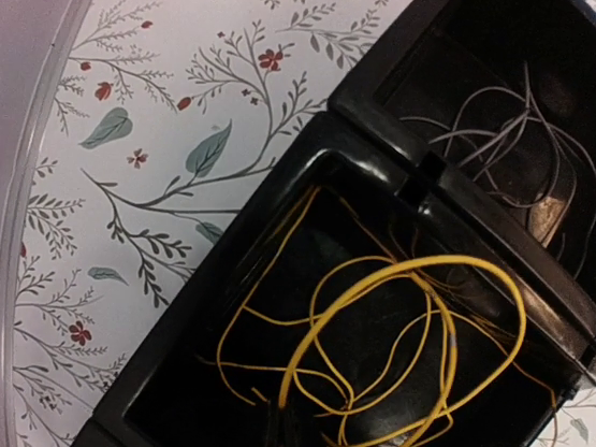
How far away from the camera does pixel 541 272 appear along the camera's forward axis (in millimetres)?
95

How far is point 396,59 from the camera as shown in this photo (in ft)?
0.33

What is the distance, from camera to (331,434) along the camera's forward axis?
0.16 metres

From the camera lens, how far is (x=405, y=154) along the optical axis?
97 millimetres

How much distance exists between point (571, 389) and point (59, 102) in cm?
31.2

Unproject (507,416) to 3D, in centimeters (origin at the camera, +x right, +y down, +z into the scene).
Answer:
(10.6, 9.5, 14.6)

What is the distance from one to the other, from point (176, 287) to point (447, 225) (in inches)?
5.16

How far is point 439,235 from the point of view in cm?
9.8

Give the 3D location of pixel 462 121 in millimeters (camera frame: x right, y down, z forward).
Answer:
(87, -53, 175)

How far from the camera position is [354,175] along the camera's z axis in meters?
0.10

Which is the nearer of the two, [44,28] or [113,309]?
[113,309]

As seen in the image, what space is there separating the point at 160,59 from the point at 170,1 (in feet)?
0.14

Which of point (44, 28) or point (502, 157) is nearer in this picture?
point (502, 157)

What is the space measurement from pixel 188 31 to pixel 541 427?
0.902 feet

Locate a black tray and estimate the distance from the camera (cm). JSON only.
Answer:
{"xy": [371, 133], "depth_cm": 9.7}

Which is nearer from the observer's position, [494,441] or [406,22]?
[406,22]

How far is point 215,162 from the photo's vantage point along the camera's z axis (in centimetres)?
17.7

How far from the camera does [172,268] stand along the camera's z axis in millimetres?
174
